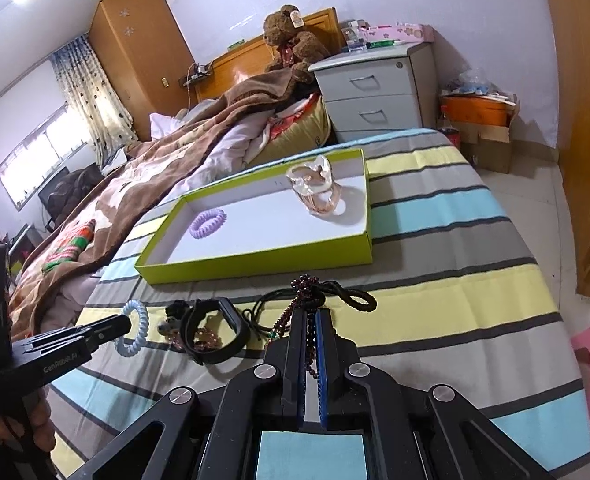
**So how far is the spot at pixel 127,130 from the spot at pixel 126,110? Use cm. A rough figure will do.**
about 21 cm

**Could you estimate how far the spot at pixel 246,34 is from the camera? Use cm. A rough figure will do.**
about 147 cm

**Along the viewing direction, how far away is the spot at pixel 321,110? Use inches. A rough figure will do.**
about 41 in

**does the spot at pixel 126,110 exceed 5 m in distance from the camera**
no

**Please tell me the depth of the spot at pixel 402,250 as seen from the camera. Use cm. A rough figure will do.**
about 21 cm

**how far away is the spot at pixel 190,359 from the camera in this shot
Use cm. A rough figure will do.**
about 21 cm

